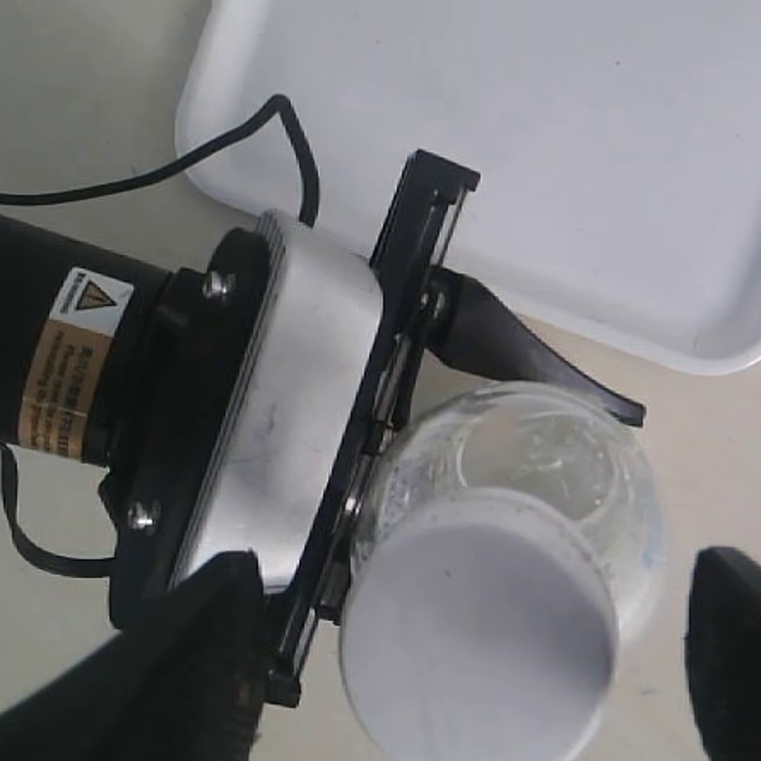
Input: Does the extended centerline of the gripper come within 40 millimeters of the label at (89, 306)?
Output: No
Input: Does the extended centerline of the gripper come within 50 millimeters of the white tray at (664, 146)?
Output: No
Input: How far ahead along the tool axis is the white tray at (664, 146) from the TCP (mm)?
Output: Looks like 246 millimeters.
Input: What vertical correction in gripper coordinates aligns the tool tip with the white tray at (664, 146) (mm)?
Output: You'd move 43 millimeters up.
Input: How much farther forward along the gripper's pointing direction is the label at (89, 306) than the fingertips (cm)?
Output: About 9.8 centimeters, forward only.
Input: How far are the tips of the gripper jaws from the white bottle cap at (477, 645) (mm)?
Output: It's 4 millimeters.
